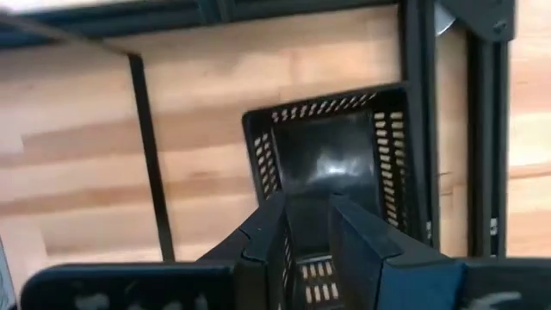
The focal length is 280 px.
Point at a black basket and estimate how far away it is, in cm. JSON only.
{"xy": [330, 146], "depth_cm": 24.0}
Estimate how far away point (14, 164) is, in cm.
24.5
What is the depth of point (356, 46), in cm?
22.5
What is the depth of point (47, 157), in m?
0.244
